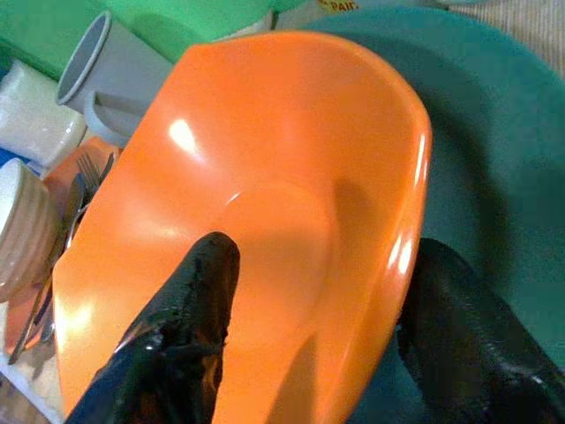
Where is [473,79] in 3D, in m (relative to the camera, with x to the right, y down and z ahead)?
(0.063, -0.043, 0.117)

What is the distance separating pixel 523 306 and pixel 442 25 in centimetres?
10.1

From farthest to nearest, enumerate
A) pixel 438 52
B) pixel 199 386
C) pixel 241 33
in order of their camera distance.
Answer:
pixel 241 33 → pixel 438 52 → pixel 199 386

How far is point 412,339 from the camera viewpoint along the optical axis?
0.08m

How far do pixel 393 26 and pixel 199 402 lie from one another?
0.479 feet

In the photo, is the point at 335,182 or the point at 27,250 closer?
the point at 335,182

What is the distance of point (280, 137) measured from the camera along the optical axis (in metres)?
0.17

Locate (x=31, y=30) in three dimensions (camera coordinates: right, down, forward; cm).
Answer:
(-26.4, -18.7, 37.3)

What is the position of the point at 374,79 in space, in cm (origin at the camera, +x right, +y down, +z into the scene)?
(2.7, -3.9, 10.6)

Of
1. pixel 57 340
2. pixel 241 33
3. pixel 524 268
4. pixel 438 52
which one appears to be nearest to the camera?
pixel 524 268

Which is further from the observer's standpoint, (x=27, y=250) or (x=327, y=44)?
(x=27, y=250)

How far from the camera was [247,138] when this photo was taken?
184mm

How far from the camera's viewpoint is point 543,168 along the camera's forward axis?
0.10 m

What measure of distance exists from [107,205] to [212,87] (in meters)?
0.09

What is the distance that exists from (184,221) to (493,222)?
0.16 metres

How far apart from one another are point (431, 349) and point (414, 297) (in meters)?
0.01

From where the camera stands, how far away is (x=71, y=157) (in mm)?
367

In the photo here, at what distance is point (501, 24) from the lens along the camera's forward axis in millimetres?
145

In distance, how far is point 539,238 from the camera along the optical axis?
94mm

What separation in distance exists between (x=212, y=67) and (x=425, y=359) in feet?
0.51

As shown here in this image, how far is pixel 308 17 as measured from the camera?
229mm

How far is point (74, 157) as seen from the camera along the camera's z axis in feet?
1.20

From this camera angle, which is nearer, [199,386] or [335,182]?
[199,386]
